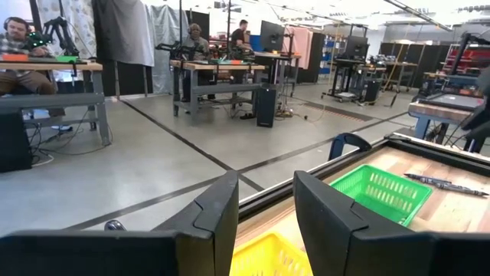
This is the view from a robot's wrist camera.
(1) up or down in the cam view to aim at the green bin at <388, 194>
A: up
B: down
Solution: B: down
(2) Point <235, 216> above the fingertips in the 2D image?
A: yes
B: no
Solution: B: no
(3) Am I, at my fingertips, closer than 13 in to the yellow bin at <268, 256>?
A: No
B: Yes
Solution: B: Yes
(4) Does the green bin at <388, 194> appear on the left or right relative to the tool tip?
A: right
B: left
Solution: A: right
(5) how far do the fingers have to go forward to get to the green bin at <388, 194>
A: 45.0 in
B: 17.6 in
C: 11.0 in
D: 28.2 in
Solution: C: 11.0 in
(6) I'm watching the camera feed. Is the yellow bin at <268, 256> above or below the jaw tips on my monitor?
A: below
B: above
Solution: A: below
